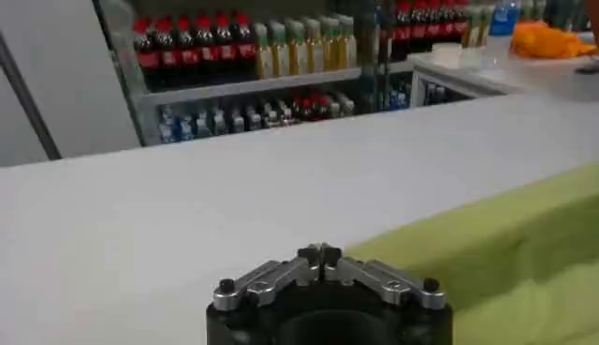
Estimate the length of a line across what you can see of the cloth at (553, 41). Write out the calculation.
True size ≈ 8.8 cm
Edges: (553, 57), (554, 29)
Size in pixels = √((554 - 553)² + (57 - 29)²) = 28 px
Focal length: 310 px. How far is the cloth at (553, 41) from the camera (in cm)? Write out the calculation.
Depth = focal length × true size / size in pixels = 310 × 8.8 / 28 = 97.4 cm
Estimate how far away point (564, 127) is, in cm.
53.5
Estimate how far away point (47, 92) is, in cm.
157.6
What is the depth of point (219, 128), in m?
1.286
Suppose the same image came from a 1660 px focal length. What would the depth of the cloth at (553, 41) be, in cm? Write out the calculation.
Depth = focal length × true size / size in pixels = 1660 × 8.8 / 28 = 521.7 cm
